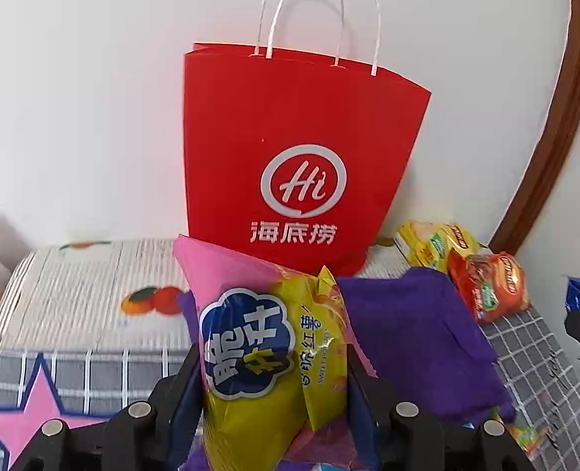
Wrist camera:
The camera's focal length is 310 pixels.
Which is further off, the spot at (216, 418) or the spot at (487, 108)?
a: the spot at (216, 418)
b: the spot at (487, 108)

b

delta depth the spot at (154, 153) vs the spot at (165, 459)?
a: 30.0cm
b: 18.7cm
c: 48.2cm

a

How far does the spot at (276, 137) lie from the point of view of this shot?
a: 40.6cm
b: 16.6cm
c: 26.0cm

c

What's the length of the vector from the spot at (165, 459) to the spot at (216, 418)?
a: 1.4cm
b: 2.9cm

b

